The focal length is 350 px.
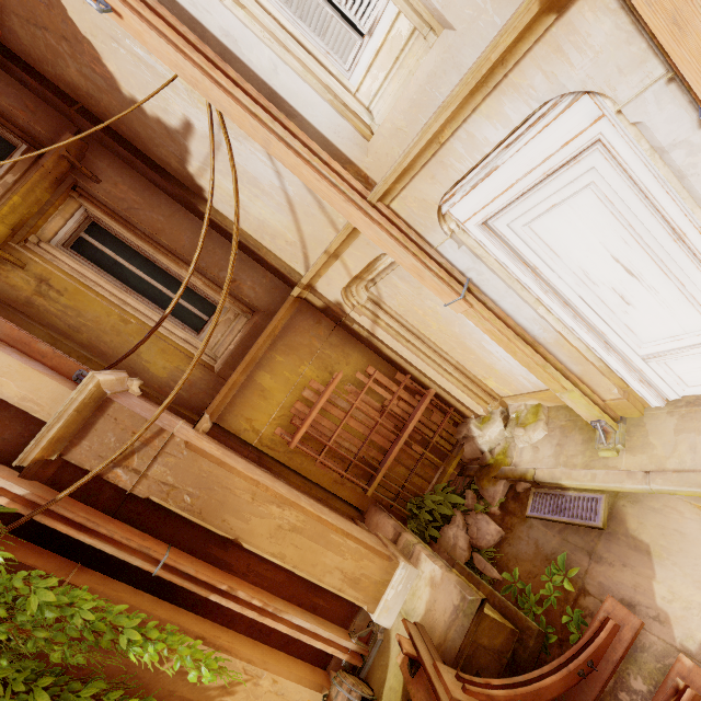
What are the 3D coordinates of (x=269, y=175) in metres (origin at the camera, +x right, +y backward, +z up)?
(-1.03, -4.48, 2.23)

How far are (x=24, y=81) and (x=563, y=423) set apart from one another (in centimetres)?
929

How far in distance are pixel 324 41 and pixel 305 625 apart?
6161 millimetres

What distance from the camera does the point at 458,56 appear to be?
107 inches

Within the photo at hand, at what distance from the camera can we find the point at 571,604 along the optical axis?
4184 millimetres

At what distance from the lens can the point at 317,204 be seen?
4.51 metres

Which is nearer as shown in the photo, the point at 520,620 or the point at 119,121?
the point at 520,620

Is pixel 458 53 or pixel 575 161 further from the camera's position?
pixel 575 161

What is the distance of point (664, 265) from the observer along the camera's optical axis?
329 centimetres

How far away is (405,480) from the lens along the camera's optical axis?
6.45 m

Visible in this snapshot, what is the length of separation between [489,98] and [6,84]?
647 cm

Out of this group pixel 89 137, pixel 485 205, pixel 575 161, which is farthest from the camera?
pixel 89 137

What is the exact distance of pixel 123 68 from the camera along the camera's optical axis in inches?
163

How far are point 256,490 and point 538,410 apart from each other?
15.6ft

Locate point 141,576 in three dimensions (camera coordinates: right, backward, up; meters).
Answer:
(-2.28, -3.82, -2.47)

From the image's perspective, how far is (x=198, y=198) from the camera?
5383 millimetres

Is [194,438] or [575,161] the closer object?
[575,161]

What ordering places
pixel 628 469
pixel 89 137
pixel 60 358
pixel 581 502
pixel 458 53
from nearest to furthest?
pixel 458 53
pixel 60 358
pixel 628 469
pixel 581 502
pixel 89 137

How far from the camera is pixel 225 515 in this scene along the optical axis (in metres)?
3.83

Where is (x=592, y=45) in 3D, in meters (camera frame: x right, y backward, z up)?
(1.53, -2.22, 1.93)

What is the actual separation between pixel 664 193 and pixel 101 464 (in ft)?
17.8

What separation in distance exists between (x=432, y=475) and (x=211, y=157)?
611cm

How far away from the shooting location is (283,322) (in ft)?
18.9
